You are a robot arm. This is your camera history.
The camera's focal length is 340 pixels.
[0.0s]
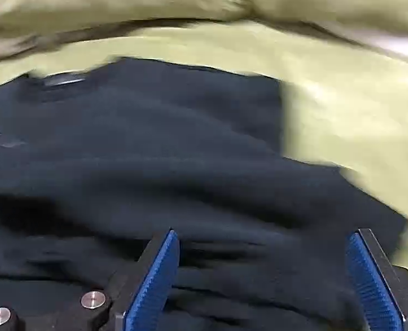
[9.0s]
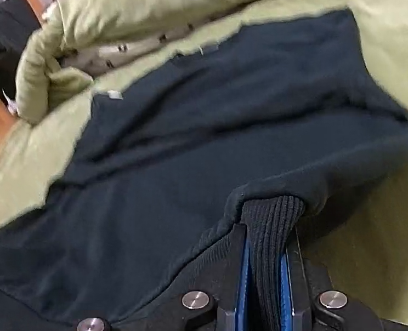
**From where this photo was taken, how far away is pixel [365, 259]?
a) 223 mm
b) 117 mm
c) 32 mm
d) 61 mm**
a

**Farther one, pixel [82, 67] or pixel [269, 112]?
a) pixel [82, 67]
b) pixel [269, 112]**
a

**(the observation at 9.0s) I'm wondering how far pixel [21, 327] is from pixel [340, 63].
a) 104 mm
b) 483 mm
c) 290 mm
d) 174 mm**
b

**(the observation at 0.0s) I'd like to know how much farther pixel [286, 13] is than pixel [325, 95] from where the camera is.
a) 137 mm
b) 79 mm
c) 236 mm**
a

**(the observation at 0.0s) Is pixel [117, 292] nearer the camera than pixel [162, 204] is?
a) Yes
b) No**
a

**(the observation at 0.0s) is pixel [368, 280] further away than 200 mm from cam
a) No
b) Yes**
a

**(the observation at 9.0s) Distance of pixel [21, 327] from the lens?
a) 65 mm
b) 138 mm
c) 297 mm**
c

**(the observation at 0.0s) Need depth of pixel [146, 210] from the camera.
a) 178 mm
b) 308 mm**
a

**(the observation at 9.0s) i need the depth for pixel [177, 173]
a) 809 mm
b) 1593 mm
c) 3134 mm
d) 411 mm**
d

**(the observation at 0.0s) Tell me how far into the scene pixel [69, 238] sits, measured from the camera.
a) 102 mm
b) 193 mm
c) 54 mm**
b

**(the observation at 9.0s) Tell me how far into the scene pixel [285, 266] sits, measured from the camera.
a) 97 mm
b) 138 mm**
a

